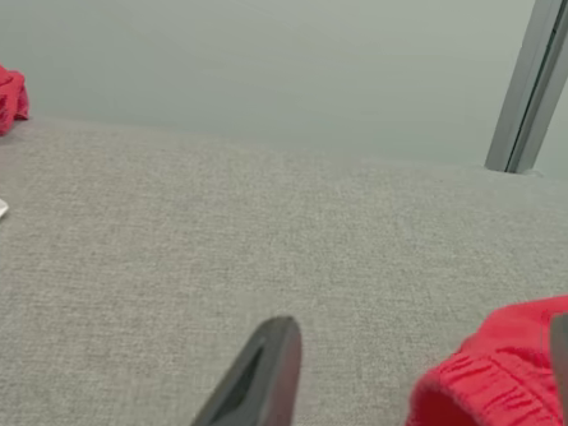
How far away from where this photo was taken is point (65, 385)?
214 millimetres

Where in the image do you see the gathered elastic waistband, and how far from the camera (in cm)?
[492, 402], 12.3 cm

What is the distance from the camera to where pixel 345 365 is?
0.747 feet

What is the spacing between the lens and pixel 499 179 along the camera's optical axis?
15.98 inches

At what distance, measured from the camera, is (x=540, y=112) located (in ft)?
2.31

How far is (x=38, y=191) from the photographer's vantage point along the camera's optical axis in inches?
12.70

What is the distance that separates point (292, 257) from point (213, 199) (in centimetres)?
6.4

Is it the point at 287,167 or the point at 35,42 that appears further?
the point at 35,42

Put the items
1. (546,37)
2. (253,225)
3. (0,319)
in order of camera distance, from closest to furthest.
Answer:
(0,319) < (253,225) < (546,37)

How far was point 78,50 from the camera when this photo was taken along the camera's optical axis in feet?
2.22

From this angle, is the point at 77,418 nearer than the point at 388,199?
Yes

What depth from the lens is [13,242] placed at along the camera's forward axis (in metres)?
0.28

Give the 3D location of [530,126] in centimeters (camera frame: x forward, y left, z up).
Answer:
(71.4, -28.8, 10.5)

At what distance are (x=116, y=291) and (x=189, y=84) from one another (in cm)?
46.3

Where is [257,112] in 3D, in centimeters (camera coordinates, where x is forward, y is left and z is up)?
(70.5, 2.4, 10.4)

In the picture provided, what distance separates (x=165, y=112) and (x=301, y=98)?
13.9cm

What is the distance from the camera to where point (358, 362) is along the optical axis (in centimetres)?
22.9

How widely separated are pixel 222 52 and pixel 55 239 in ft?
1.39
